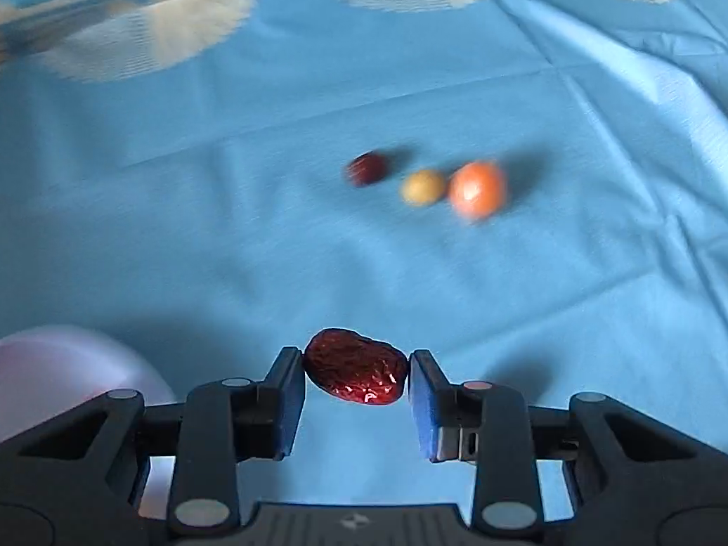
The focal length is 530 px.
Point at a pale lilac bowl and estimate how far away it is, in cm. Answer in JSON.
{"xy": [23, 391], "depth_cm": 26.7}
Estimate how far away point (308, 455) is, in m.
0.274
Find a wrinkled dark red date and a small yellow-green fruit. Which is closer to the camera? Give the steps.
Wrinkled dark red date: at (355, 376), depth ~ 13.9 cm
Small yellow-green fruit: at (424, 187), depth ~ 35.9 cm
Depths: 13.9 < 35.9
Closer: wrinkled dark red date
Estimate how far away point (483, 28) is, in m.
0.481
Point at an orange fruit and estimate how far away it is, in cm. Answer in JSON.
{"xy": [478, 187], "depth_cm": 34.6}
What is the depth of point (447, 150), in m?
0.396
